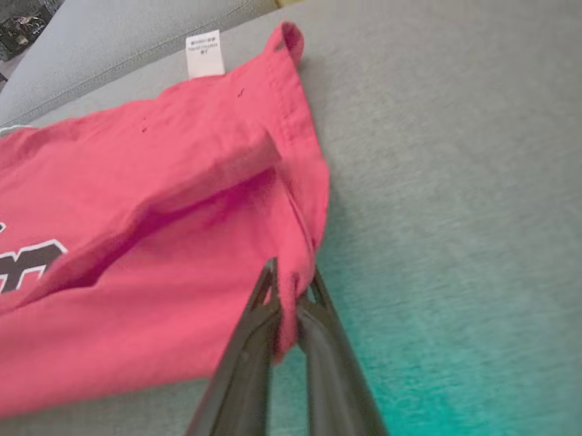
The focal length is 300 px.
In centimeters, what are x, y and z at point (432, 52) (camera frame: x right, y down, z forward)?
(8.4, -9.8, 18.4)

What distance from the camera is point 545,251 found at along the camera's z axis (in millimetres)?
106

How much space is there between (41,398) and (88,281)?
0.165 feet

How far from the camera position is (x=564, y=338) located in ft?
0.30

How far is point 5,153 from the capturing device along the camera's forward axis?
0.776 feet

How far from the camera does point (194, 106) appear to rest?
0.669ft

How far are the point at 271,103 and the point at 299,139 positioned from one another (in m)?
0.04

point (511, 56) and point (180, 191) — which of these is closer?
point (180, 191)

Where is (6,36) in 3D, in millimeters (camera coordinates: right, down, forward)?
(-2241, -1438, 2302)

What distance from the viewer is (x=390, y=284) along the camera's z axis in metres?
0.11

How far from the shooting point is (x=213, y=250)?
0.13 m

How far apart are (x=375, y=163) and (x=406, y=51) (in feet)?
0.31

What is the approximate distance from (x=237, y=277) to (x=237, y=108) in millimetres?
113

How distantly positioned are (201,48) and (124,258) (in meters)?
0.17

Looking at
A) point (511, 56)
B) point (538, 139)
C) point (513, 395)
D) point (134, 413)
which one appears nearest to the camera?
point (513, 395)

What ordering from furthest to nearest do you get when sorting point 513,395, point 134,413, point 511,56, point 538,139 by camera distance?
point 511,56
point 538,139
point 134,413
point 513,395

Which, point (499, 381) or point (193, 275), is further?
point (193, 275)

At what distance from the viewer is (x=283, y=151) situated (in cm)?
15.4

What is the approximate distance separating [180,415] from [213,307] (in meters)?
0.04

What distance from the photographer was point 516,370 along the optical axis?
8.9 cm

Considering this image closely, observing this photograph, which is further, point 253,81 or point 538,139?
point 253,81

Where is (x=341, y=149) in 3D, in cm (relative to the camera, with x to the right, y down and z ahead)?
(2.6, -3.5, 15.6)

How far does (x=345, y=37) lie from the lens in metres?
0.22
